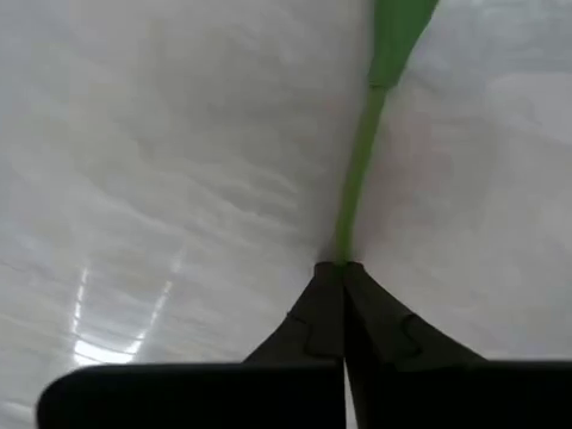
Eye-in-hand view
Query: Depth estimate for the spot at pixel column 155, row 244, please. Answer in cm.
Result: Approximately 10.2 centimeters
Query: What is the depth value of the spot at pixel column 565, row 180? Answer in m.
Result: Approximately 0.097 meters
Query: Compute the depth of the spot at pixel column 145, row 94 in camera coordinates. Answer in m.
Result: Approximately 0.087 meters
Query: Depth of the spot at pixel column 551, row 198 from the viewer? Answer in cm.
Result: Approximately 9.9 centimeters
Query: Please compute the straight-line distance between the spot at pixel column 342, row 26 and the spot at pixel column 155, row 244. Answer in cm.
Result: Approximately 7.0 centimeters
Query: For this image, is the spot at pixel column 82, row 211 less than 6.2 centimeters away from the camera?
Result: No
